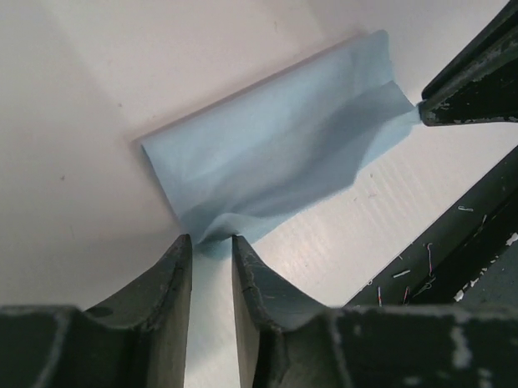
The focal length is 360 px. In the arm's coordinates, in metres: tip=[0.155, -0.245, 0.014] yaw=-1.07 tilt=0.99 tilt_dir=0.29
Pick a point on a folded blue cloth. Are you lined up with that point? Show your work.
Folded blue cloth: pixel (276, 150)
Spot straight below the gripper: (207, 244)
Gap right in the image ~ 0.034 m
Gap up in the image ~ 0.042 m
Image right, in the arm's axes = (cos(yaw), sin(yaw)) = (cos(-1.07), sin(-1.07)) = (0.480, -0.877)
Image up, in the arm's axes = (-sin(yaw), cos(yaw)) = (0.877, 0.480)
Move = gap right * image right + gap up * image up = 0.034 * (0.480, -0.877) + 0.042 * (0.877, 0.480) = (0.053, -0.010) m
New position = tip + move = (0.155, -0.245) + (0.053, -0.010) = (0.208, -0.255) m
Length of the move = sqrt(0.053**2 + (-0.010)**2) = 0.054 m
Lined up (within 0.02 m)? 0.054 >= 0.02, so no
